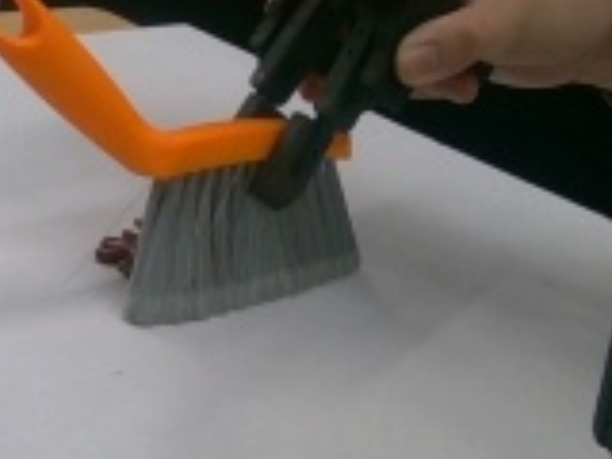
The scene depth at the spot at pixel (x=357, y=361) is fourteen inches.
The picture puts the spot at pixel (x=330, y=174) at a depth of sixteen inches.
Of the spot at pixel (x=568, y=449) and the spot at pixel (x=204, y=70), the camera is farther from the spot at pixel (x=204, y=70).
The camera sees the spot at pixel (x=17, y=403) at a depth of ten inches.
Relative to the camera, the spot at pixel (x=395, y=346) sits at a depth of fifteen inches.
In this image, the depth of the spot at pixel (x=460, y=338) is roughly sixteen inches.
